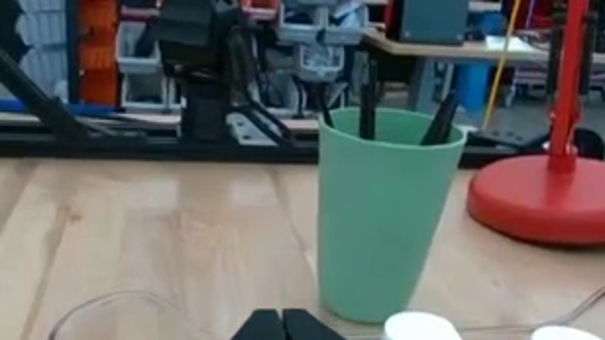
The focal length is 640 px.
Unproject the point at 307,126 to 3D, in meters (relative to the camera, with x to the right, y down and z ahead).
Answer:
(0.004, -0.054, 0.829)

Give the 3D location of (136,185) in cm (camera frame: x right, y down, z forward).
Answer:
(-15.6, 1.5, 58.6)

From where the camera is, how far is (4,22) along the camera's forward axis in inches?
130.23

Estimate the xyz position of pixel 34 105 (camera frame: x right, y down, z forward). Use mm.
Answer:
(-268, -65, 615)

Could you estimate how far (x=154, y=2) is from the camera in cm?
227.9

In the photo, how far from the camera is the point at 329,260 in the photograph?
1.324ft

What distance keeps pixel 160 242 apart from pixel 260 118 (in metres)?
0.247

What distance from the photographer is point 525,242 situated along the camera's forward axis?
0.557m

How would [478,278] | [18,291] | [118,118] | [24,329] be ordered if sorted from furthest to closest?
[118,118] > [478,278] > [18,291] > [24,329]

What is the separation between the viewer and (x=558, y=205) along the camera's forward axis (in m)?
0.552

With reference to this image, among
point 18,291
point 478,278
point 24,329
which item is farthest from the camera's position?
point 478,278

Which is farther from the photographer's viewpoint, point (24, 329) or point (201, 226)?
point (201, 226)

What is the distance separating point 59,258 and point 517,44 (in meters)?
2.132

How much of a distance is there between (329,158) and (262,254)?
0.445ft

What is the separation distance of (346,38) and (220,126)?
154.1 centimetres

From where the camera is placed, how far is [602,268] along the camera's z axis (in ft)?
1.717

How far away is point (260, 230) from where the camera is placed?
52.2 cm

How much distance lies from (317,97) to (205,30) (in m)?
1.651

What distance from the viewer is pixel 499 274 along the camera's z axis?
49.6 cm

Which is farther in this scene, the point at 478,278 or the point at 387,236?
the point at 478,278

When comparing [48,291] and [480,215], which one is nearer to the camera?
[48,291]

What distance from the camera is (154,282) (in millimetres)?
423

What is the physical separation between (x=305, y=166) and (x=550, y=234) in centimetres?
24.6
